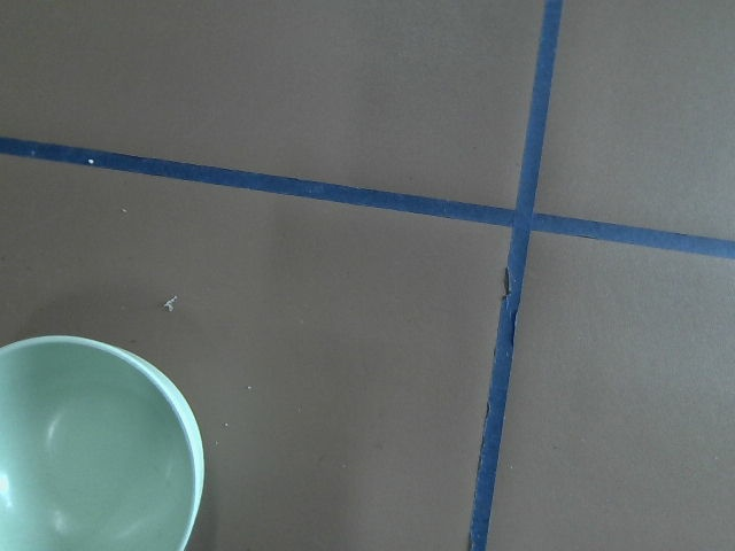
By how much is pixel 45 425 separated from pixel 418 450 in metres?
0.204

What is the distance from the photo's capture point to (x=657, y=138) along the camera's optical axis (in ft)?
0.982

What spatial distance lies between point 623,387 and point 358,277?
0.159 meters

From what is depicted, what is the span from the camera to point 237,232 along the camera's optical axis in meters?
0.302

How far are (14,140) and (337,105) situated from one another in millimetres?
188

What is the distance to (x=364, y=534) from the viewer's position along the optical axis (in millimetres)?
294

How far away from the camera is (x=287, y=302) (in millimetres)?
300

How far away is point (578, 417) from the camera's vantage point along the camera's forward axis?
0.294 meters

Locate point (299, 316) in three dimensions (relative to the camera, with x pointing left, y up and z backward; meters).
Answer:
(0.039, -0.024, -0.299)

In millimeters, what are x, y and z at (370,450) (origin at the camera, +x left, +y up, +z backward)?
(-1, -98, -296)

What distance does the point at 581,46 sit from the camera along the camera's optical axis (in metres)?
0.302

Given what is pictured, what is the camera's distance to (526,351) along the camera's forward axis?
29.6cm

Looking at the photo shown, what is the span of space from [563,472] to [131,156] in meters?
0.301

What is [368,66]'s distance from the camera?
30.4 cm

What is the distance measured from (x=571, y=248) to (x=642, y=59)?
0.116 meters

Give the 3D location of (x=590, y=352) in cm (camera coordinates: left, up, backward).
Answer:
(-12.3, -4.4, -29.5)

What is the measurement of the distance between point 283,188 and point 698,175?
0.235 m

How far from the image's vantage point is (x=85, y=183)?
1.000 feet
